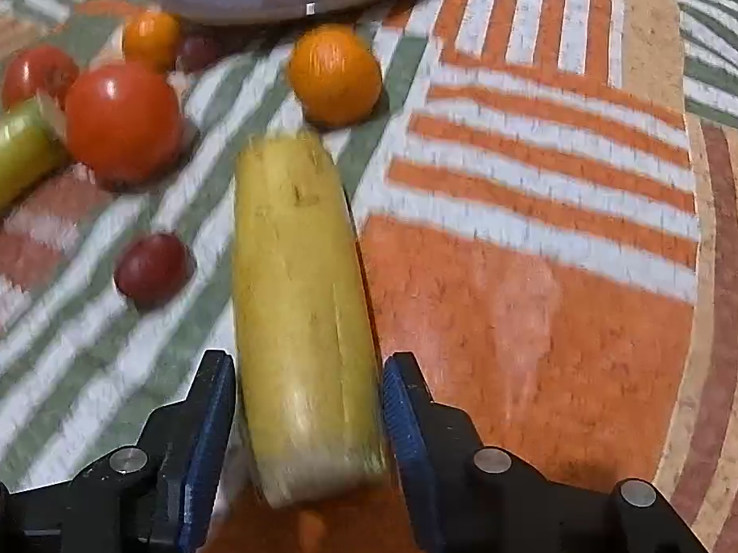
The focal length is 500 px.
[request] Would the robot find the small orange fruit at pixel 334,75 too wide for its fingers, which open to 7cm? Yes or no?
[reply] No.
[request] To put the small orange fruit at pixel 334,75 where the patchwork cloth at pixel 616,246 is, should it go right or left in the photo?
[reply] right
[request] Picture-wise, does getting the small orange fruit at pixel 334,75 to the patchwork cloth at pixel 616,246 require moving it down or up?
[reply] down
